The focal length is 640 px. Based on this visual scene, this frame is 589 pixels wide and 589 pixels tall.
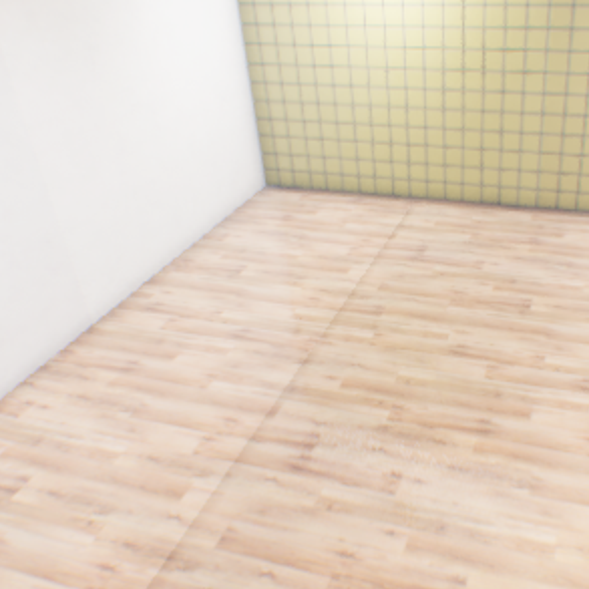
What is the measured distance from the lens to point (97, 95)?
608 cm

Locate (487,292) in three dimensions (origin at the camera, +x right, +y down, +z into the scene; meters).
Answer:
(1.90, -0.02, 6.03)

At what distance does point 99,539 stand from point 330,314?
2.69 metres

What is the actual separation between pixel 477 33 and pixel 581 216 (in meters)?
2.45

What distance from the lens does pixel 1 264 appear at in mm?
5458

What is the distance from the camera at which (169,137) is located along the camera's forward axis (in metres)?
7.04

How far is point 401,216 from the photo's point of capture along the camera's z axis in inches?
305

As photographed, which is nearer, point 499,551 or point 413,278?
point 499,551

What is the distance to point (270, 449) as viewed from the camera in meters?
4.70

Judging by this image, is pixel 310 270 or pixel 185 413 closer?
pixel 185 413

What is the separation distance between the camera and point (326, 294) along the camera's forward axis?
21.0ft

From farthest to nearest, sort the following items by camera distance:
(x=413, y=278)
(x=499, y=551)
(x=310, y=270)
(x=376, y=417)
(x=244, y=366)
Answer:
(x=310, y=270) > (x=413, y=278) > (x=244, y=366) > (x=376, y=417) > (x=499, y=551)

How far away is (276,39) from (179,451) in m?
5.20

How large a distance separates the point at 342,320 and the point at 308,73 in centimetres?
353

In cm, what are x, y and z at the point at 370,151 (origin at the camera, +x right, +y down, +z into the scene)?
(101, -182, 805)

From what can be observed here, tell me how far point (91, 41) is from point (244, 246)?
2591 millimetres

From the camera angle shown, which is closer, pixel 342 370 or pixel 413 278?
pixel 342 370

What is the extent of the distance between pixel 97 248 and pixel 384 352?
284 cm

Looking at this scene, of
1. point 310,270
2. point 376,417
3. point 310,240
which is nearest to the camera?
point 376,417

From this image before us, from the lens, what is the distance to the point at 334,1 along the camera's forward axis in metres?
7.28

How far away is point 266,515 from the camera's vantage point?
13.8 ft

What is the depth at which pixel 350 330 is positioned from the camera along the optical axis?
5.81m

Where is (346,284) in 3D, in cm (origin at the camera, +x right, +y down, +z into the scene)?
(57, -11, 651)
